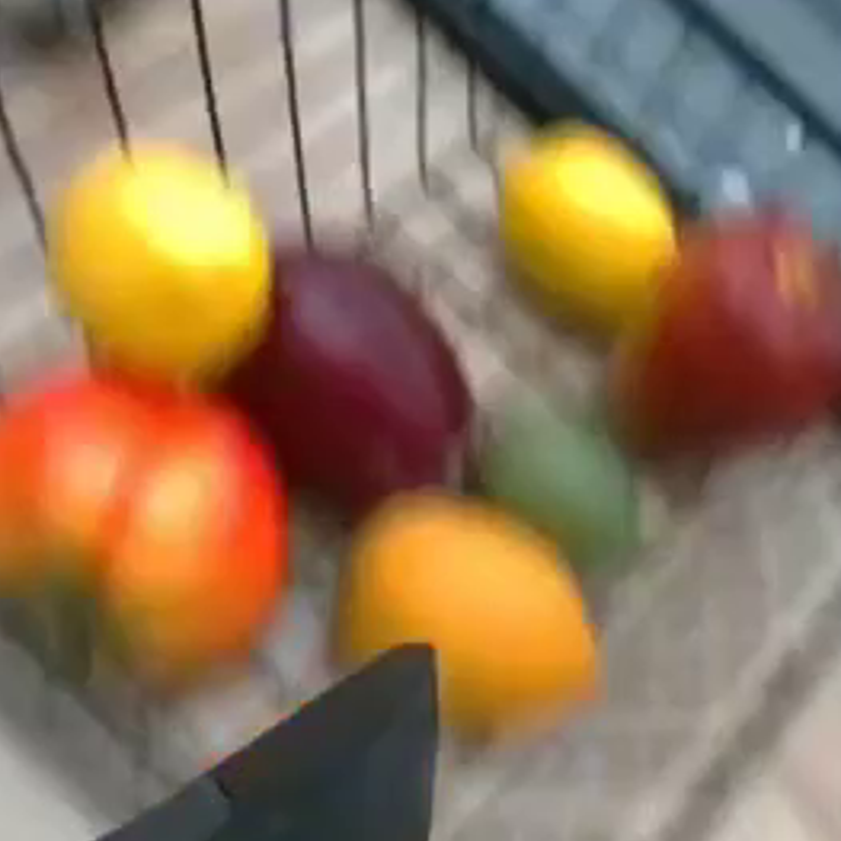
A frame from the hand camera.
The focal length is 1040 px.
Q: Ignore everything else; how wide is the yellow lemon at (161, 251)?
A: ~4.7 centimetres.
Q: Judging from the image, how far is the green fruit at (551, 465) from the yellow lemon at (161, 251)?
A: ~12.2 centimetres.
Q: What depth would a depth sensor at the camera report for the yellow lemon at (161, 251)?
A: ~22.1 centimetres.
